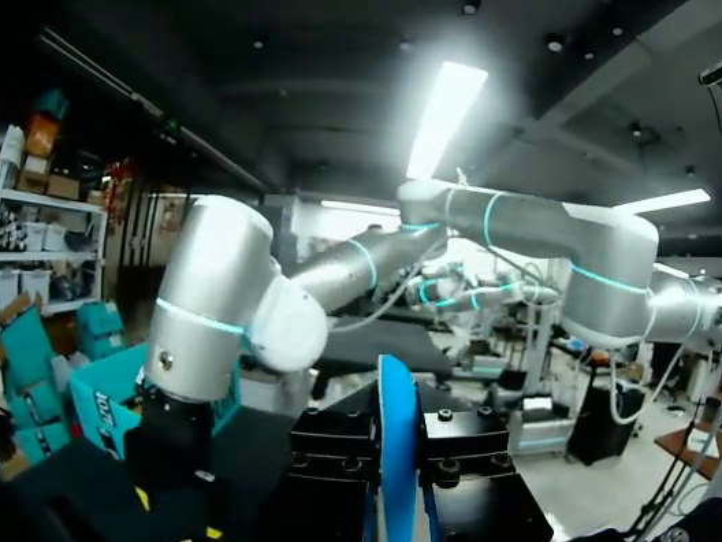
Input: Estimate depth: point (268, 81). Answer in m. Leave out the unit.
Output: 2.63
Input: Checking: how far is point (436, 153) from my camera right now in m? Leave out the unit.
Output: 2.82
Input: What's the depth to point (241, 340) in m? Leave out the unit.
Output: 0.26
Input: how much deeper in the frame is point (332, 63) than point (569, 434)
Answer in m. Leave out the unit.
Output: 1.03
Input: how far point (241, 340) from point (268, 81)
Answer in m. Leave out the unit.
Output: 3.37
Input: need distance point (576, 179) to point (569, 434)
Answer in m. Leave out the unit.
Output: 4.08
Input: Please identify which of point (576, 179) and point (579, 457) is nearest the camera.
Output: point (579, 457)
